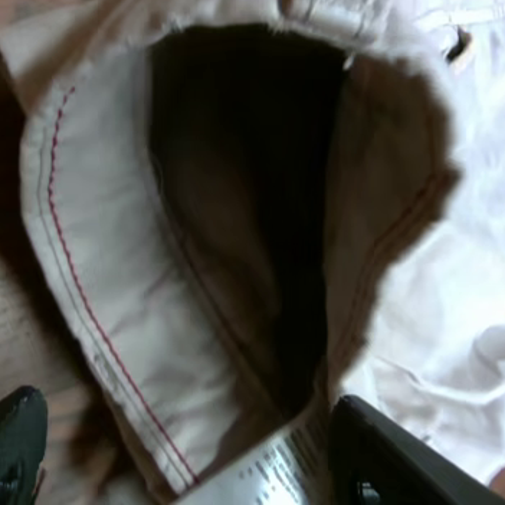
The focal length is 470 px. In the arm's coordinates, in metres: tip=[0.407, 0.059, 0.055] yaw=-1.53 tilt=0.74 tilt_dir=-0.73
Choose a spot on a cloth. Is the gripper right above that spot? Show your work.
Cloth: pixel (498, 138)
Going straight down, the gripper lands at: (80, 360)
Error right in the picture ~ 0.234 m
Error up in the picture ~ 0.106 m
Picture right, in the arm's axes = (cos(yaw), sin(yaw)) = (cos(-1.53), sin(-1.53)) = (0.041, -0.999)
Picture up, in the arm's axes = (-sin(yaw), cos(yaw)) = (0.999, 0.041)
Move = error right * picture right + error up * picture up = 0.234 * (0.041, -0.999) + 0.106 * (0.999, 0.041) = (0.115, -0.229) m
New position = tip + move = (0.407, 0.059) + (0.115, -0.229) = (0.522, -0.170) m
Distance to move = sqrt(0.115**2 + (-0.229)**2) = 0.256 m
Lined up (within 0.02 m)? 0.256 >= 0.02, so no
